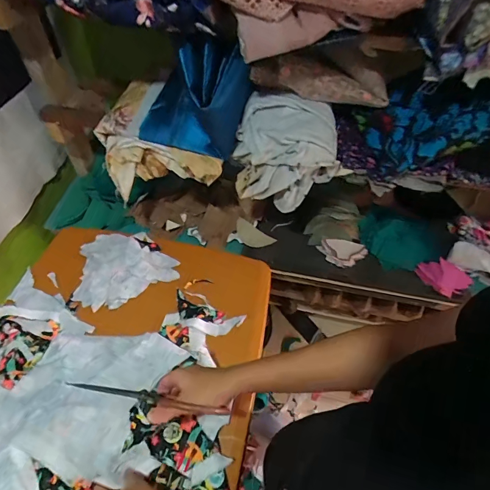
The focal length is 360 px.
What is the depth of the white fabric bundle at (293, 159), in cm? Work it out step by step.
Endpoints: (286, 93), (286, 213)
Physical size ≈ 23.2 cm
Apparent size = 213 - 93 = 120 px
Depth = focal length * physical size / apparent size = 360 * 23.2 / 120 = 69.6 cm
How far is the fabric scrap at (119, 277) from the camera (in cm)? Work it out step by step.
Endpoints: (81, 276), (179, 276)
Physical size ≈ 19.8 cm
Apparent size = 179 - 81 = 98 px
Depth = focal length * physical size / apparent size = 360 * 19.8 / 98 = 72.7 cm
